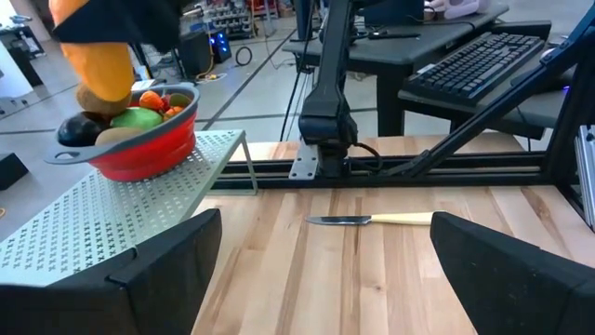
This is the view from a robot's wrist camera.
Report the 3D vector pointing from the gripper's fingertips to the pale handle. Axes: x right, y down, z forward. Units: inches.
Answer: (6.7, 2.2, 13.6)
State the position of the brown fuzzy kiwi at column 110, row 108 relative to the fingertips of the gripper as x, y, z values in inches, with the camera axes being x right, y down, z forward.
Answer: (-10.4, -4.0, 11.4)
